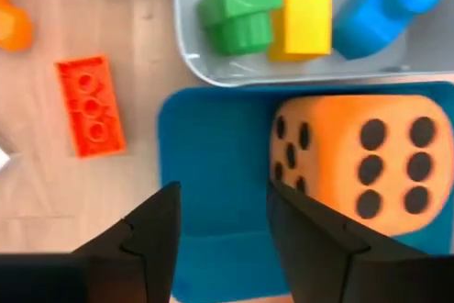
- Determine which of the teal bin at [211, 149] and the orange die at [362, 162] is closer to the gripper's fingertips and name it.
1: the orange die 2: the teal bin
- 1: the orange die
- With respect to the teal bin at [211, 149], where is the green brick at [238, 11] in depth from the camera: farther or closer?
1: closer 2: farther
- 1: closer
- Can you tell me which way the gripper should slide sideways to avoid the green brick at [238, 11]?
1: left 2: right
- 1: left
- Ignoring left and right, is the teal bin at [211, 149] up or down from the green brick at [238, 11] in the picture?
1: down 2: up
- 1: down
